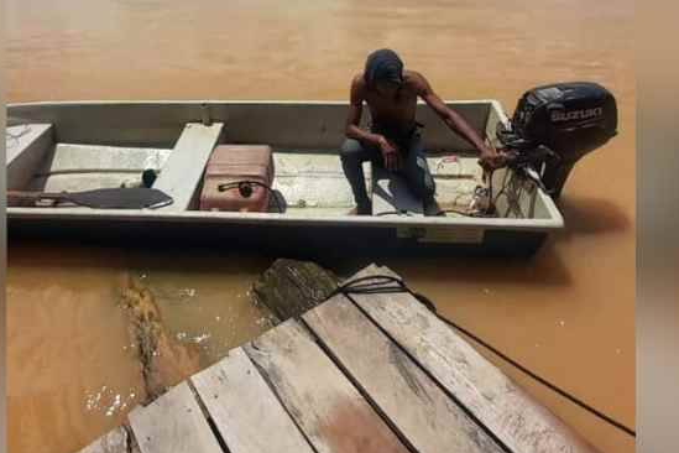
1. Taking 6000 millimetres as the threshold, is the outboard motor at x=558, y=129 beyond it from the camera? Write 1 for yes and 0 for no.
0
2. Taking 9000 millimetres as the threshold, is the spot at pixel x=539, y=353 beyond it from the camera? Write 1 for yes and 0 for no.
0
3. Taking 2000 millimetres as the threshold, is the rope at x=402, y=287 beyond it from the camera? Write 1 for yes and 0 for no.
1
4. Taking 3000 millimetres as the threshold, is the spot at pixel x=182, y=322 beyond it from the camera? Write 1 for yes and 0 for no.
1
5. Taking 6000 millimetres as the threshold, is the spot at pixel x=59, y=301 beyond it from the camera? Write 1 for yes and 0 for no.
0
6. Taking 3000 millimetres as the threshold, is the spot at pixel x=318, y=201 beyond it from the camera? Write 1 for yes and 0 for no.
1
